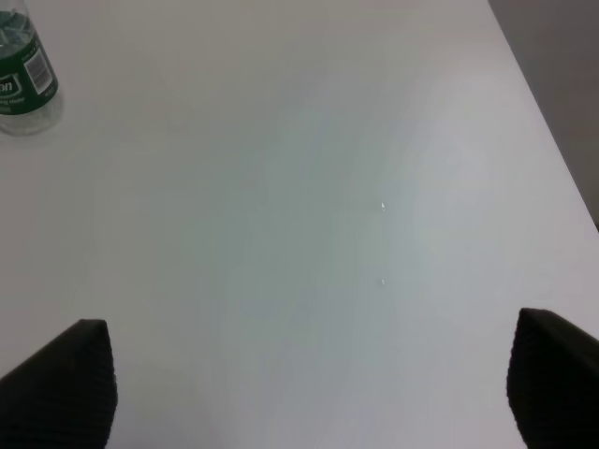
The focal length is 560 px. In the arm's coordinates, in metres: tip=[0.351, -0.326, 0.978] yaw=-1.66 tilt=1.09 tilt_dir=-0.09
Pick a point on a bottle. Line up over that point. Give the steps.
Bottle: at (30, 94)
Spot straight below the gripper: below the picture
Error right in the picture ~ -0.206 m
Error up in the picture ~ 0.304 m
Picture right, in the arm's axes = (cos(yaw), sin(yaw)) = (cos(-1.66), sin(-1.66)) = (-0.089, -0.996)
Picture up, in the arm's axes = (-sin(yaw), cos(yaw)) = (0.996, -0.089)
Move = error right * picture right + error up * picture up = -0.206 * (-0.089, -0.996) + 0.304 * (0.996, -0.089) = (0.321, 0.178) m
Goal = tip + move = (0.351, -0.326) + (0.321, 0.178) = (0.672, -0.148) m
Distance to move = sqrt(0.321**2 + 0.178**2) = 0.367 m
Lined up before the move (within 0.02 m)? 0.367 >= 0.02, so no
